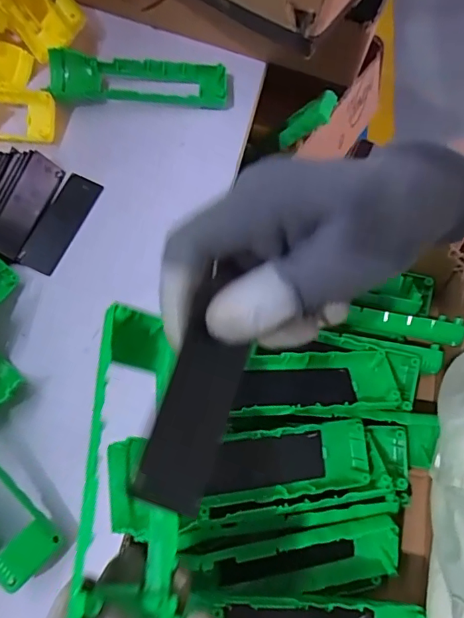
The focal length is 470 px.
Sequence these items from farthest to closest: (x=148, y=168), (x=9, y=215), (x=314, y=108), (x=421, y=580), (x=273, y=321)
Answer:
(x=314, y=108), (x=148, y=168), (x=9, y=215), (x=421, y=580), (x=273, y=321)

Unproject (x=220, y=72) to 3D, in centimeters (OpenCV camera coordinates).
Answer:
(-1.1, -21.7, 43.2)

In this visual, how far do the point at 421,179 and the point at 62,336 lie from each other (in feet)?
0.90

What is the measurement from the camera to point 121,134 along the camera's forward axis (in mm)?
412

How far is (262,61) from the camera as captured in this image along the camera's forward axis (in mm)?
457

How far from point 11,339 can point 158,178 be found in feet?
0.60

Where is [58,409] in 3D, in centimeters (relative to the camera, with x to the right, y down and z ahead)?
(-12.6, 7.3, 34.4)

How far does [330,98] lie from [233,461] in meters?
0.38

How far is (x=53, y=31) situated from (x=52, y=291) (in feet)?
0.76

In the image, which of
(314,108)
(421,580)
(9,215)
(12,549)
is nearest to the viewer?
(12,549)

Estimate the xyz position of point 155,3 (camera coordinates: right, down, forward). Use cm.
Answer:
(-7.0, -27.9, 43.2)

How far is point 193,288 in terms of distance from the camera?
17.3 centimetres

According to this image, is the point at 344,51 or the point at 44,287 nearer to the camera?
the point at 44,287

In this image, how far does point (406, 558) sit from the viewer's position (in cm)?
33.7

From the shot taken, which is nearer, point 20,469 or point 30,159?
point 20,469

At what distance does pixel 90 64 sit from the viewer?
1.382ft

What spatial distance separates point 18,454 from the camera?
33.2 centimetres

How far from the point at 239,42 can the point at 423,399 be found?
0.36 metres

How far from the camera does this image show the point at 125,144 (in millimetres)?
409

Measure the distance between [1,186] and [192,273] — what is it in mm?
282

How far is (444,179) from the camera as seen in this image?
7.52 inches

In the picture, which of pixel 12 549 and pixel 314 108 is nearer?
pixel 12 549

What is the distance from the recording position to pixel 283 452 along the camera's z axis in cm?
31.9
